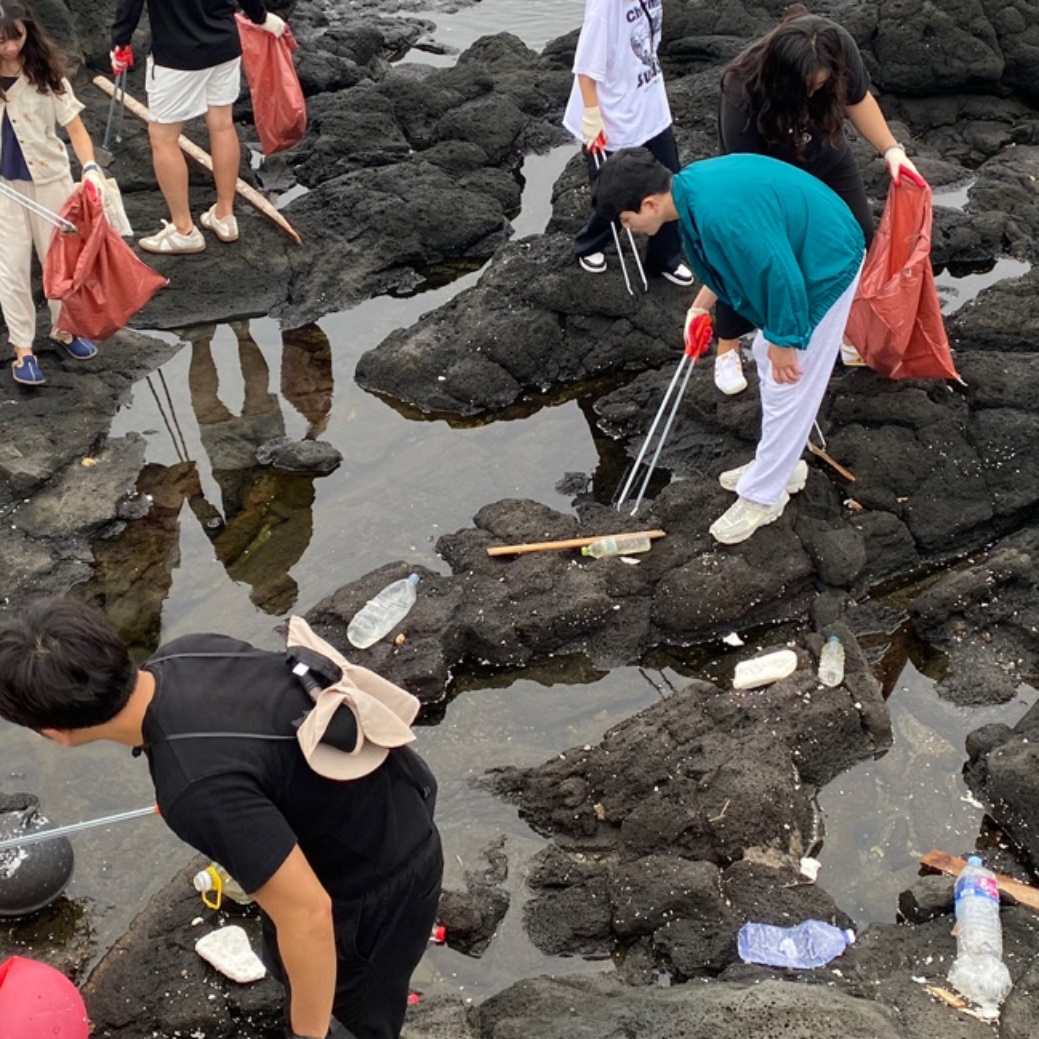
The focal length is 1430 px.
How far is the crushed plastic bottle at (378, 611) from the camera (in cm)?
599.2
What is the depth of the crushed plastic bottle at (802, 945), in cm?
467.2
